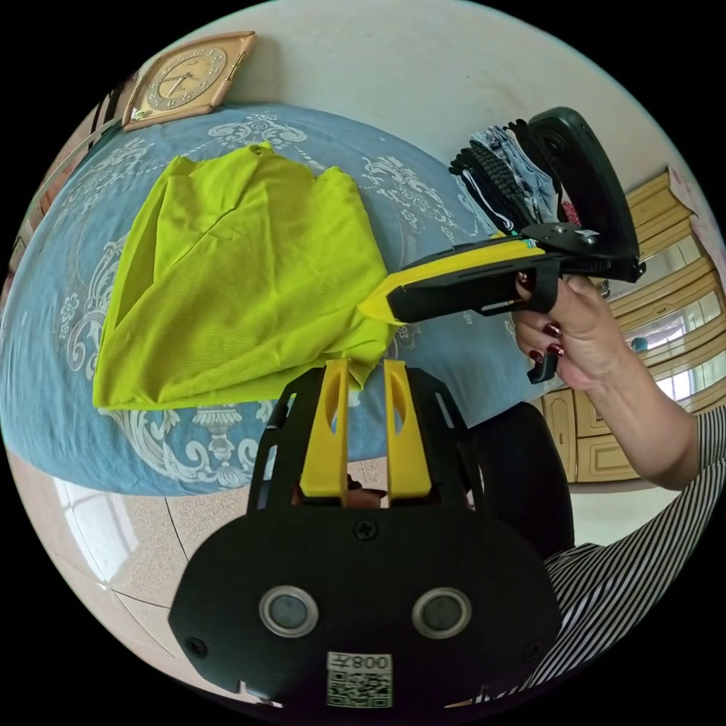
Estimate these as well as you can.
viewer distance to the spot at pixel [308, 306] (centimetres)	22.8
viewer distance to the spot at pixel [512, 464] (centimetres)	36.9
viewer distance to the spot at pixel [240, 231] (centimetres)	19.1
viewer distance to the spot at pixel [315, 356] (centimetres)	22.2
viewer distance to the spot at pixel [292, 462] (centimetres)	6.9
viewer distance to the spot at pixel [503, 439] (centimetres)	40.5
